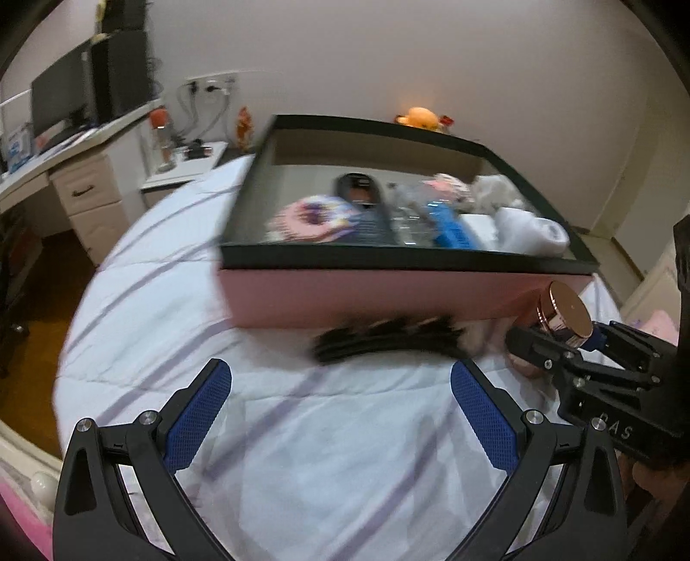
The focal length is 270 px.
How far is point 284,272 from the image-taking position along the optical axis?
115 millimetres

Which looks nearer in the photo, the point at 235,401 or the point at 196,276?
the point at 235,401

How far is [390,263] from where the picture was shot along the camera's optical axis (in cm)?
11.8

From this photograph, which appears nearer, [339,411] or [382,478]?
[382,478]

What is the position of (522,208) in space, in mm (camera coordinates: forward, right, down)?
(200, 173, -71)

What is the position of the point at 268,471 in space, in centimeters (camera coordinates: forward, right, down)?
(9.3, -3.1, 8.2)

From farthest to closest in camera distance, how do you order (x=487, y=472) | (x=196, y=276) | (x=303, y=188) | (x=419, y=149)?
1. (x=419, y=149)
2. (x=303, y=188)
3. (x=196, y=276)
4. (x=487, y=472)

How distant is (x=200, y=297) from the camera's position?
0.150m

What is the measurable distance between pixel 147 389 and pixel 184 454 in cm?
6.8

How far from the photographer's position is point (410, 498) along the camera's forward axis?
0.289ft

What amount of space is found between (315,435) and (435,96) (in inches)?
56.86

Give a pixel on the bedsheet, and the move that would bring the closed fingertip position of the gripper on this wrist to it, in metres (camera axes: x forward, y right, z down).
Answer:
(302,453), offset (-0.030, -0.016, 0.041)

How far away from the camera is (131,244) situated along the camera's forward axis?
0.175 m

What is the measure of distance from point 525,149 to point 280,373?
1942 mm

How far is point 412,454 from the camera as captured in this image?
104 mm

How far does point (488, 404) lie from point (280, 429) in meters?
0.089

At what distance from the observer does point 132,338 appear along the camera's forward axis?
122 millimetres

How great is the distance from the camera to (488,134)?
3.918ft
